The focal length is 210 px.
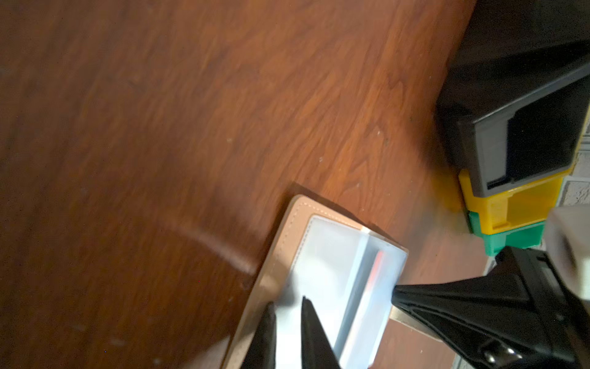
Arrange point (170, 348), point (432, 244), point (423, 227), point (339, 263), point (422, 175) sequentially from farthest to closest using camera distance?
point (432, 244)
point (423, 227)
point (422, 175)
point (339, 263)
point (170, 348)

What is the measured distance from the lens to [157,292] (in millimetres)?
69

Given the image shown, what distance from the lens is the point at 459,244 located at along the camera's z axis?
0.335 m

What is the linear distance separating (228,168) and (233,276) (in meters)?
0.042

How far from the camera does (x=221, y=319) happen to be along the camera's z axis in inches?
3.38

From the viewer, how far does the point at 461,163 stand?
20.6cm

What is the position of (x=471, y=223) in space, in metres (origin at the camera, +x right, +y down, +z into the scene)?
(0.286, 0.051, 0.325)

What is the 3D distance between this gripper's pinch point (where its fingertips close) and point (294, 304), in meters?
0.012

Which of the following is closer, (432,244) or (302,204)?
(302,204)

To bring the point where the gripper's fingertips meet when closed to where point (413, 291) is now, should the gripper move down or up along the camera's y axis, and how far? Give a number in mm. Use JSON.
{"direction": "down", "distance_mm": 27}

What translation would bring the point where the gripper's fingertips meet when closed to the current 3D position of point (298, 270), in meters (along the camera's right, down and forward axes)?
(0.004, -0.012, 0.008)

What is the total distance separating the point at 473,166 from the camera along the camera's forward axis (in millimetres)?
182

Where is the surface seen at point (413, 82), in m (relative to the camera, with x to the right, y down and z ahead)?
(0.086, -0.070, 0.144)

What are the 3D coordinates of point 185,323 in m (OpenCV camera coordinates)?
(-0.040, 0.047, 0.077)

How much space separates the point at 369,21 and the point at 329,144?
0.063m

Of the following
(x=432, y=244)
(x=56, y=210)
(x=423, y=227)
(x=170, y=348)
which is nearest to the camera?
(x=56, y=210)

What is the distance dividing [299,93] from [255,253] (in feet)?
0.221

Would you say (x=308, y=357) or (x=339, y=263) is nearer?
(x=308, y=357)

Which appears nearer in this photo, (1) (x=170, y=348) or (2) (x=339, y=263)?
(1) (x=170, y=348)

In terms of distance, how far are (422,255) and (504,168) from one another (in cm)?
10.8

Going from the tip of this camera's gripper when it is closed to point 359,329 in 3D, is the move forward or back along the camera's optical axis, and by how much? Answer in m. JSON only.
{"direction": "forward", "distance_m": 0.062}

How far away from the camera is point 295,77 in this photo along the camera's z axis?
86 millimetres

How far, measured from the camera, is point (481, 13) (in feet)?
0.583

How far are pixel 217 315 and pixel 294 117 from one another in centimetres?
8.4

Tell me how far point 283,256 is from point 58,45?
9.1 cm

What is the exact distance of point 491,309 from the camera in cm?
14.5

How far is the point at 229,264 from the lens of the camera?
8.4cm
